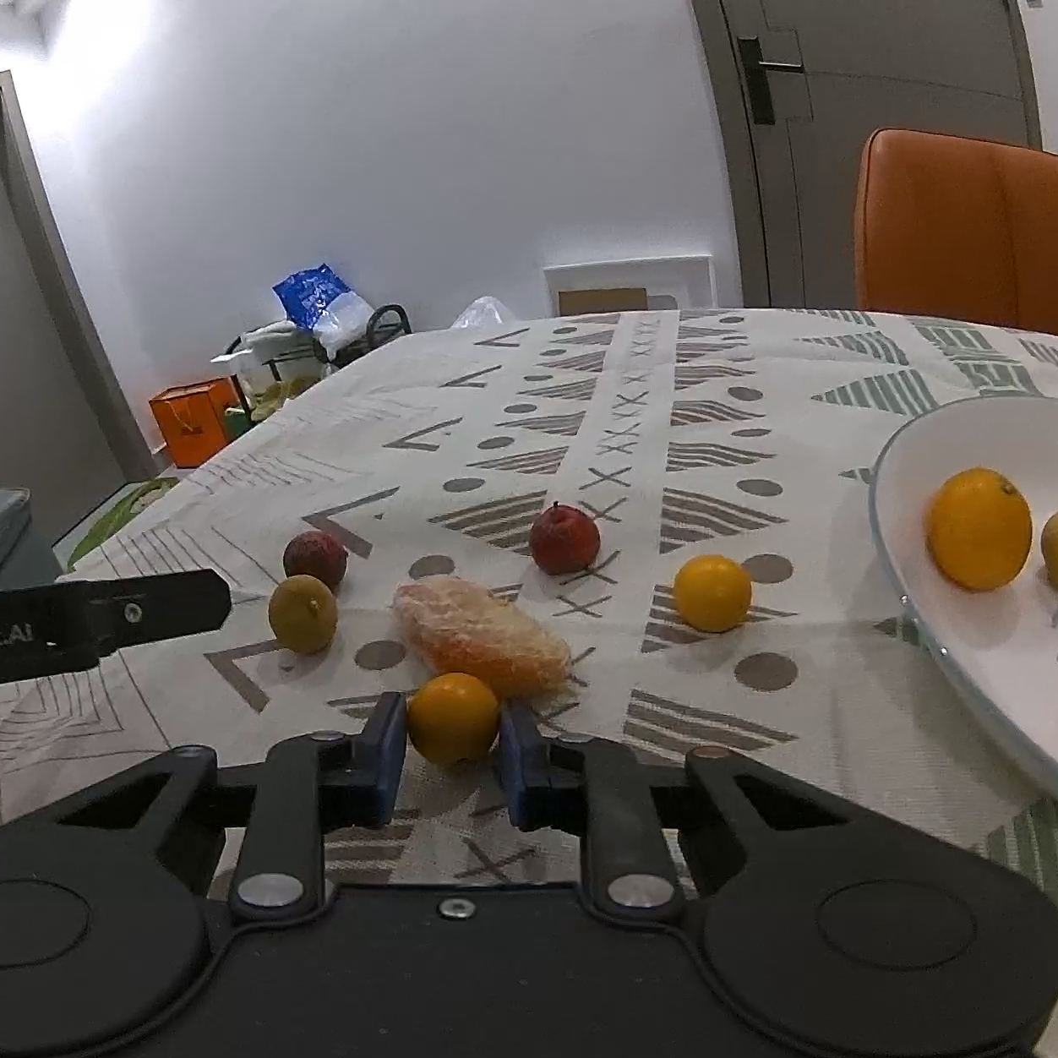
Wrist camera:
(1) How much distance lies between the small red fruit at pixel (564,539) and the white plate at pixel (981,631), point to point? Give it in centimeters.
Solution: about 14.9 cm
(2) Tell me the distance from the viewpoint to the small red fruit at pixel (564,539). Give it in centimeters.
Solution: about 22.2 cm
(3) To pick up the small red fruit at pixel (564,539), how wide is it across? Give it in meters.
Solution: about 0.025 m
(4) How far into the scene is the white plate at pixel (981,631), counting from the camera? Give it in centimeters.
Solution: about 14.3 cm
